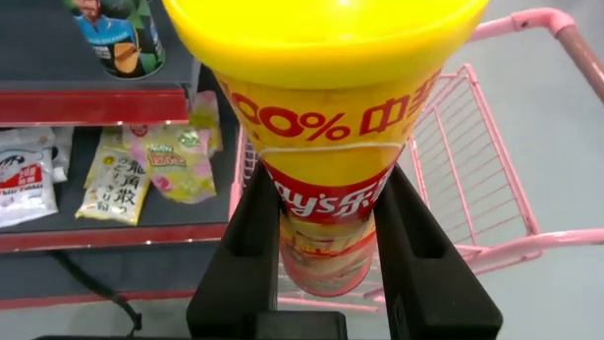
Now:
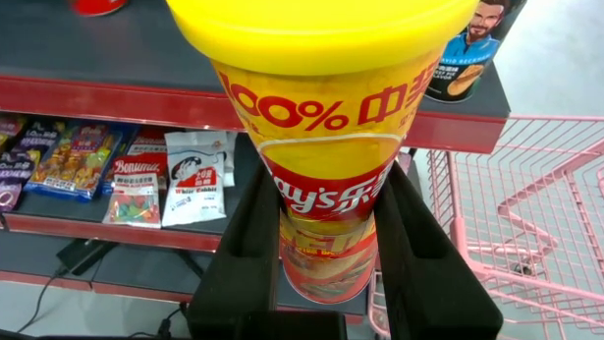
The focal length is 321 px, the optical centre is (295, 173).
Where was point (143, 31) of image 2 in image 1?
out of view
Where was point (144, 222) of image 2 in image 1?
out of view
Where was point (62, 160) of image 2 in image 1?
out of view
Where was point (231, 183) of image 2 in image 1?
[62, 178]
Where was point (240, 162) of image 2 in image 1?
[77, 155]
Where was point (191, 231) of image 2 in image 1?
[17, 231]
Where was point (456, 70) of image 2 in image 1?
[106, 50]
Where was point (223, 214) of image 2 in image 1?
[54, 210]
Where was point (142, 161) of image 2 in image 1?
out of view
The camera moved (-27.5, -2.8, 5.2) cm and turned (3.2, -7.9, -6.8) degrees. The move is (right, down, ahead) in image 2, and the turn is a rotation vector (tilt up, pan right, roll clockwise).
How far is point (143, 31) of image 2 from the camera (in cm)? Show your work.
Match in image 1: out of view, so can't triangulate
Depth by eye ≈ 39.1 cm
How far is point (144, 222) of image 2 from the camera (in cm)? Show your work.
Match in image 1: out of view, so can't triangulate
Depth by eye ≈ 69.7 cm
